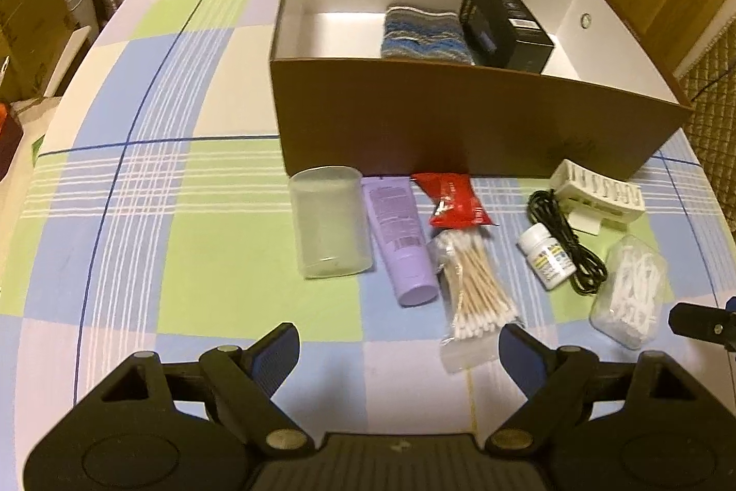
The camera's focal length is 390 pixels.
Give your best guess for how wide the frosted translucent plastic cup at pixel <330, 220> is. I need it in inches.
2 in
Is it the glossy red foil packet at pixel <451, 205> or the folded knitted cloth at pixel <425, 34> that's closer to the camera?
the glossy red foil packet
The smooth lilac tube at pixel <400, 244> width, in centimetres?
3 cm
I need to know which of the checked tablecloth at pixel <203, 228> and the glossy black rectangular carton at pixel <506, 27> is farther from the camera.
the glossy black rectangular carton
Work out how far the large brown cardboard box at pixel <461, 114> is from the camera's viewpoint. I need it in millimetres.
247 mm
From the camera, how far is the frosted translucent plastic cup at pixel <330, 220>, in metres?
0.27 m
